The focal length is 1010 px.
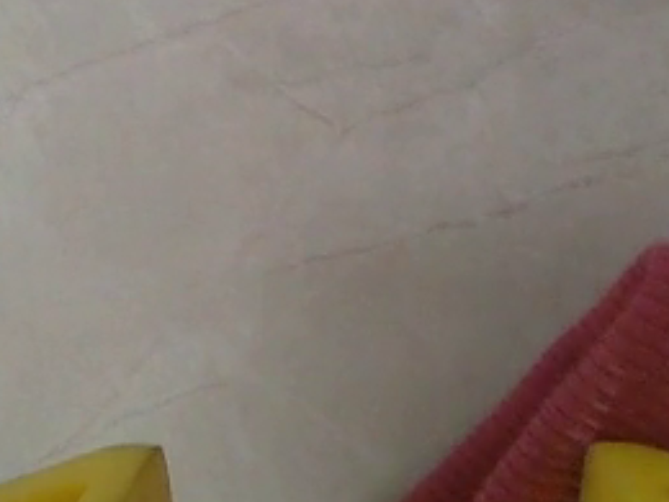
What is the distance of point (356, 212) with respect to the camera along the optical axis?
11.1 cm

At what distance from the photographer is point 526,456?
104 mm

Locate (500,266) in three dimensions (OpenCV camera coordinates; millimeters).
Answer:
(18, 1, 108)

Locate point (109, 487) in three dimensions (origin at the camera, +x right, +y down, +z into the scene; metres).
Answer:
(-0.018, 0.019, 0.084)

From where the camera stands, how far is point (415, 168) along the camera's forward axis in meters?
0.108

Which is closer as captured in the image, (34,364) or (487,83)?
(487,83)

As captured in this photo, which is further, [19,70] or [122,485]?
[19,70]

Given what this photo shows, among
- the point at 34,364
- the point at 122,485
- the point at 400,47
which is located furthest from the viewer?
the point at 34,364

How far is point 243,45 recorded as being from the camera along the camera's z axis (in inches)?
4.36

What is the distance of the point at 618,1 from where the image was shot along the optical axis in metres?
0.099

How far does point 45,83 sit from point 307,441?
0.052 m

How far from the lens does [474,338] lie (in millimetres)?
111

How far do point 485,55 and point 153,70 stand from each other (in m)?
0.038

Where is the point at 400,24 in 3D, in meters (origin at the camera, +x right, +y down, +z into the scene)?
(0.007, -0.024, 0.105)

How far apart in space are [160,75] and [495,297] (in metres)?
0.045

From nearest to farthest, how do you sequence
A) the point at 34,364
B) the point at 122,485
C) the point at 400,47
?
the point at 122,485 → the point at 400,47 → the point at 34,364

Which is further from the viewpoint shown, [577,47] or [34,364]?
[34,364]

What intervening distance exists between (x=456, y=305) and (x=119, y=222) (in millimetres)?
40

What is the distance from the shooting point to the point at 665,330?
99mm

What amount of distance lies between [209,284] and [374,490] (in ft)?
0.097

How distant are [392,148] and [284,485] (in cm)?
4.2

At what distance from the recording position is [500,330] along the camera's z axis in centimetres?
11.0

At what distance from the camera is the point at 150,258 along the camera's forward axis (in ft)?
0.392
